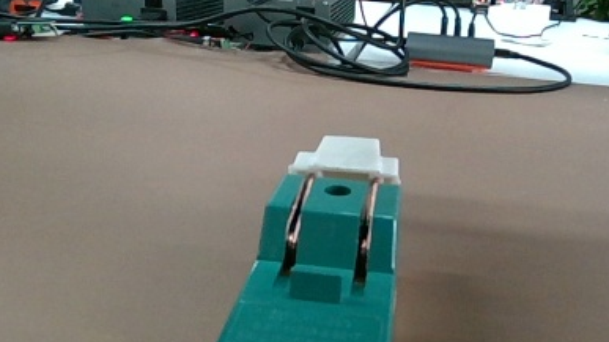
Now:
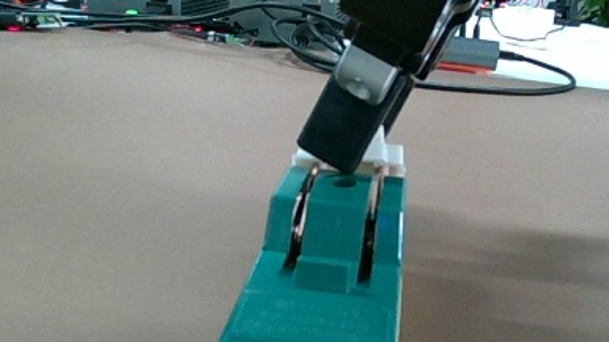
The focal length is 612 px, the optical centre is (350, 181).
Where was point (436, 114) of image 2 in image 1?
[432, 114]
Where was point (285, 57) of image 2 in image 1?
[280, 60]
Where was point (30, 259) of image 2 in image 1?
[25, 272]
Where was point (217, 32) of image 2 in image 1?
[213, 37]
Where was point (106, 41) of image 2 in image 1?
[101, 49]
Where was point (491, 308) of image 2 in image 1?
[487, 311]
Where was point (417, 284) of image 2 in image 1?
[413, 288]
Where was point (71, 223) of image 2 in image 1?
[66, 234]
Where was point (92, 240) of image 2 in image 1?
[87, 251]
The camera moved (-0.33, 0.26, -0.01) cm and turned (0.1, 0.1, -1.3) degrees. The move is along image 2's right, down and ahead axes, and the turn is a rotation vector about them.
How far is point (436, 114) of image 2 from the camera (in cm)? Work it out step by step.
Match in image 1: (432, 114)
Lens distortion: small
With the camera's turn undone = (432, 114) rotated by (-0.1, -0.1, 1.3) degrees = (432, 117)
Parallax in x = 432 - 436 = -4 px, too small to triangulate
Depth by eye ≈ 46.6 cm
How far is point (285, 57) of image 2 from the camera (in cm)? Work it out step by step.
Match in image 1: (280, 60)
Lens distortion: small
With the camera's turn undone = (280, 60) rotated by (-0.1, -0.1, 1.3) degrees = (282, 60)
Parallax in x = 282 - 285 = -3 px, too small to triangulate
Depth by eye ≈ 60.8 cm
